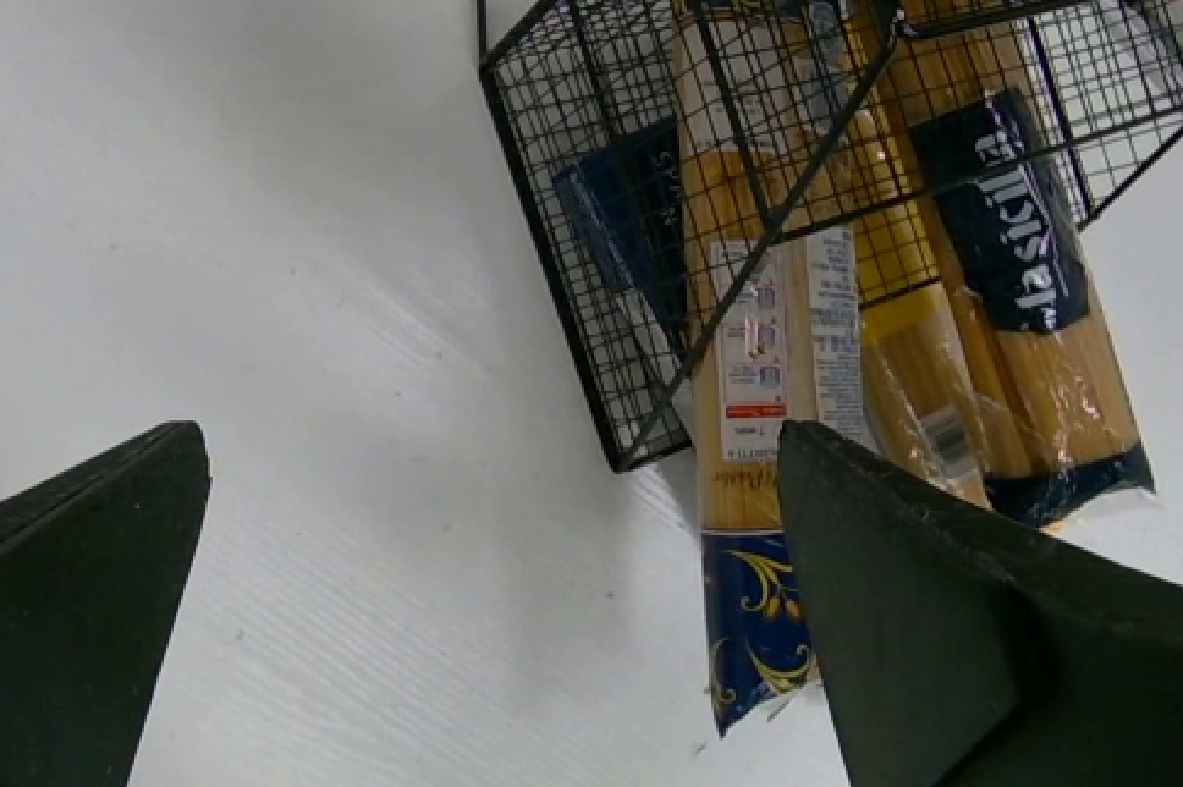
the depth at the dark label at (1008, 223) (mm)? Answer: Roughly 389 mm from the viewpoint.
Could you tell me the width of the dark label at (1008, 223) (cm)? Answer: I'd say 4.6 cm.
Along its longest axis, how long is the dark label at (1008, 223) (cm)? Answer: It comes to about 9.8 cm.
